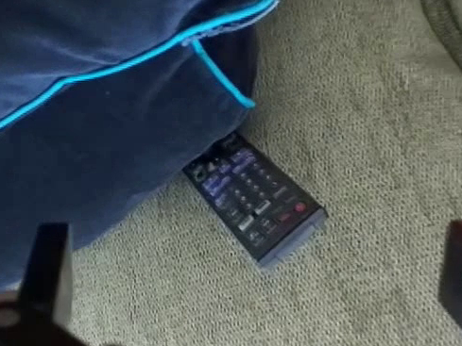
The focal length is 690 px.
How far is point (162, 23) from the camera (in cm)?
32.5
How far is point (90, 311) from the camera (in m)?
0.547
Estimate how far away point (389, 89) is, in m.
0.491
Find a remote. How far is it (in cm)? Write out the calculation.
Position in the image: (271, 213)
Endpoints: (223, 222), (283, 172)
Size in the image = √((283 − 223)² + (222 − 172)²) = 78 px
Physical size ≈ 4.9 cm
Depth = focal length × physical size ÷ size in the image = 690 × 4.9 ÷ 78 = 43.3 cm
